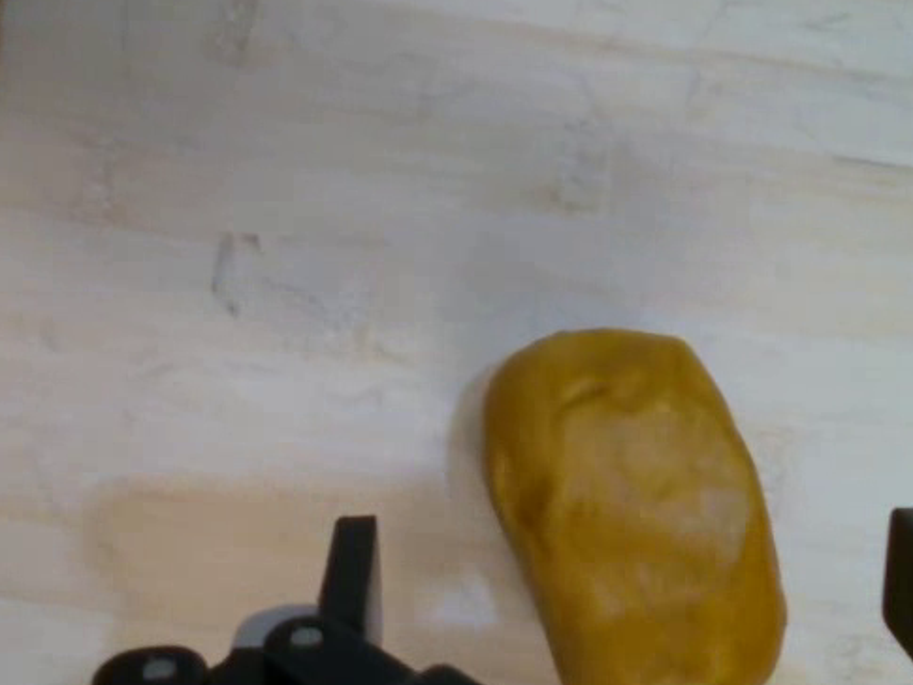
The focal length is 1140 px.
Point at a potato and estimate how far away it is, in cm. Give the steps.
Position in the image: (635, 510)
Edge pixels: (524, 575), (759, 484)
Size in pixels = sqrt((759 - 524)^2 + (575 - 484)^2) = 252 px
Physical size ≈ 5.4 cm
Distance from the camera = focal length * physical size / size in pixels = 1140 * 5.4 / 252 = 24.4 cm
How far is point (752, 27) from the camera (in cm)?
30.8
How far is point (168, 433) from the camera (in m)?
0.294
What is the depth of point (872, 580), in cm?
28.4
